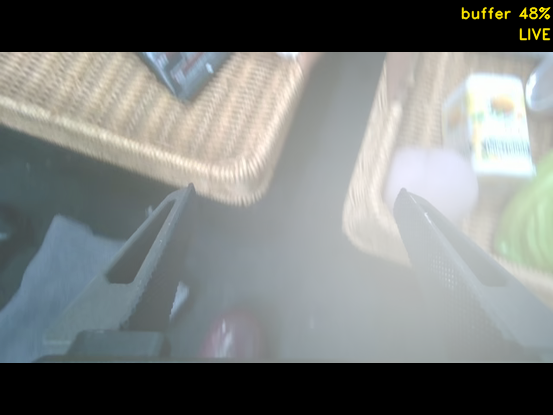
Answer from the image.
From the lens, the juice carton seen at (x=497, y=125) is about 0.20m away.
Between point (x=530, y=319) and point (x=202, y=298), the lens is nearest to point (x=530, y=319).
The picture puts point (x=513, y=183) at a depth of 0.20m.
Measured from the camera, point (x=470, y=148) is 0.20m away.
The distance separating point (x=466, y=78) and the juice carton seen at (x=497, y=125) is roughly 0.09m.
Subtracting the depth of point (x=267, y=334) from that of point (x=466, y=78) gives 0.05m.
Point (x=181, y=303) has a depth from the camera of 0.21m.
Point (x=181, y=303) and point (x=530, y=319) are 0.20m apart.
